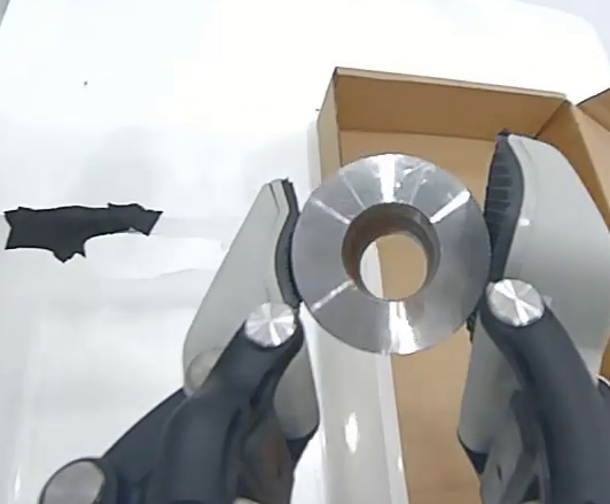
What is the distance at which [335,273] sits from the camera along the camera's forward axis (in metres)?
0.108

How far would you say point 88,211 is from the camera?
28.6 cm

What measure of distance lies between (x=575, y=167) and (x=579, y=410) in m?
0.408

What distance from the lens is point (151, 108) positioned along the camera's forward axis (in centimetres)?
43.3

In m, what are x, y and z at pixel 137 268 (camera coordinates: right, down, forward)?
(-0.093, 0.008, 0.330)

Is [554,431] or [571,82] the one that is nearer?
[554,431]

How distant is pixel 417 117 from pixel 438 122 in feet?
0.067

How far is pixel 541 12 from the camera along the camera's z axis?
57.1cm

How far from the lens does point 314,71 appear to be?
47.5 centimetres

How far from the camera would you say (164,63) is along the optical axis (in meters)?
0.451

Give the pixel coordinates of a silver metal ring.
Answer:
[391,268]

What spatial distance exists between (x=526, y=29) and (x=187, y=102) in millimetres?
373

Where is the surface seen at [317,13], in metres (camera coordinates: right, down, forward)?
(0.005, -0.224, 0.503)

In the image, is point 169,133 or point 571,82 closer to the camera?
point 169,133

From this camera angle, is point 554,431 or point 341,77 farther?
point 341,77

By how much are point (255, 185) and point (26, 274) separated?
157 mm

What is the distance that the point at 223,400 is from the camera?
83 mm

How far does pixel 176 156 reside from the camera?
42.0 cm
